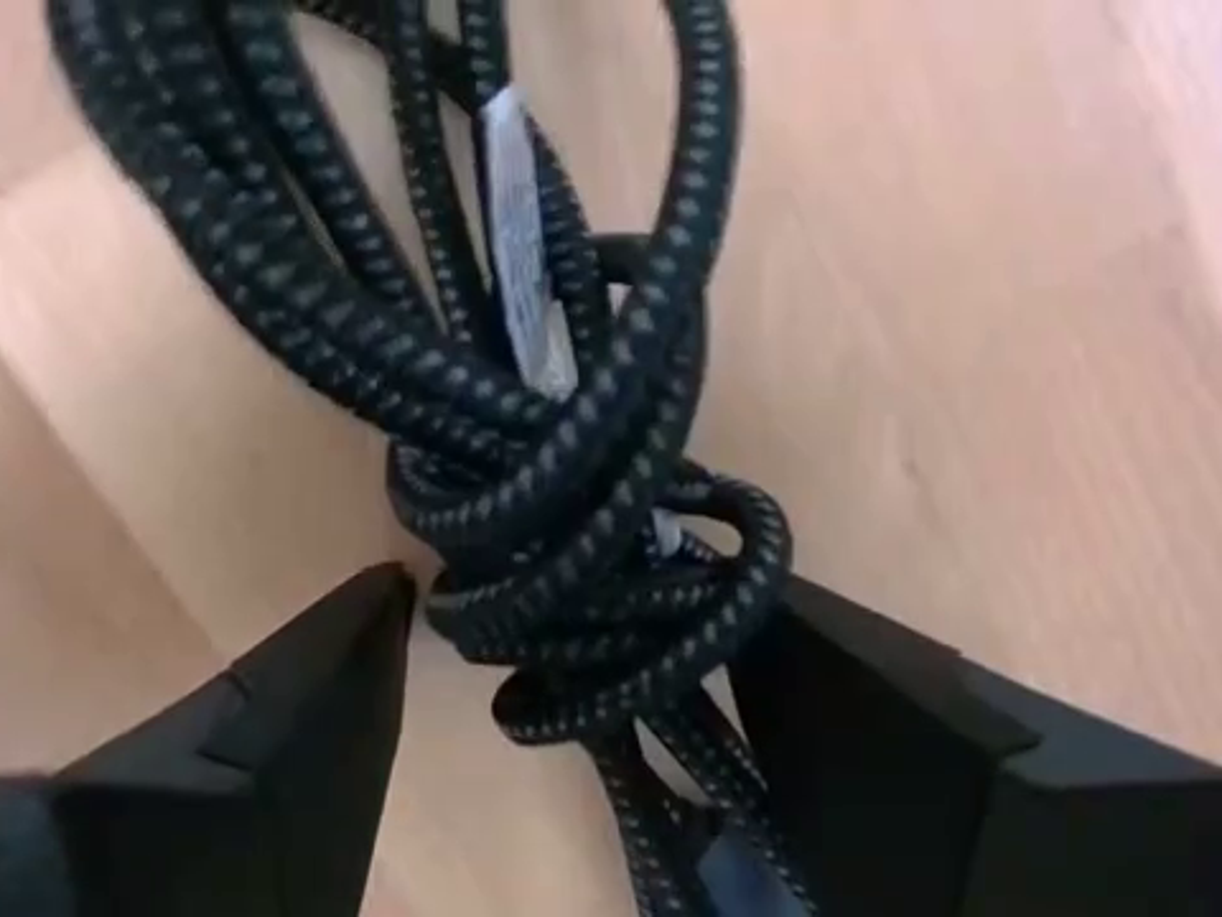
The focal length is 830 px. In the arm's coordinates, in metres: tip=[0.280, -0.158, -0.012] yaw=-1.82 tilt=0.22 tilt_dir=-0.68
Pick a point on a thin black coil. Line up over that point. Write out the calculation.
Thin black coil: at (533, 475)
Where the gripper would land: (575, 601)
Error right in the picture ≈ -0.010 m
Error up in the picture ≈ 0.021 m
Picture right, in the arm's axes = (cos(yaw), sin(yaw)) = (cos(-1.82), sin(-1.82)) = (-0.247, -0.969)
Picture up, in the arm's axes = (-sin(yaw), cos(yaw)) = (0.969, -0.247)
Move = error right · picture right + error up · picture up = -0.010 · (-0.247, -0.969) + 0.021 · (0.969, -0.247) = (0.023, 0.005) m
Target = tip + move = (0.280, -0.158) + (0.023, 0.005) = (0.303, -0.153) m
Length of the move = √(0.023² + 0.005²) = 0.024 m
Lined up to begin with (within 0.02 m)? 0.024 ≥ 0.02, so no
